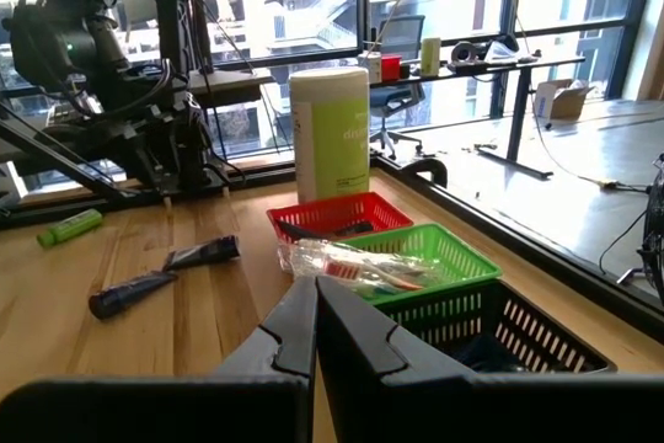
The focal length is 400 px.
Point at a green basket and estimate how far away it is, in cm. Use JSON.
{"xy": [426, 241], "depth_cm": 44.1}
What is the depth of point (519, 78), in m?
2.867
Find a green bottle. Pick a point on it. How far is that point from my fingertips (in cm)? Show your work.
Where the fingertips would meet: at (321, 290), depth ≈ 10.9 cm
Green bottle: at (86, 220), depth ≈ 64.0 cm
Ahead = object depth − fingertip depth = 64.0 − 10.9 = 53.1 cm
Right of the fingertips ≈ -32.7 cm
Down from the fingertips ≈ -2.0 cm
Distance = √(ahead² + right² + down²) = √(53.1² + (-32.7)² + (-2.0)²) = 62.4 cm
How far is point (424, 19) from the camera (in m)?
3.381
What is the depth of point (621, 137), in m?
3.403
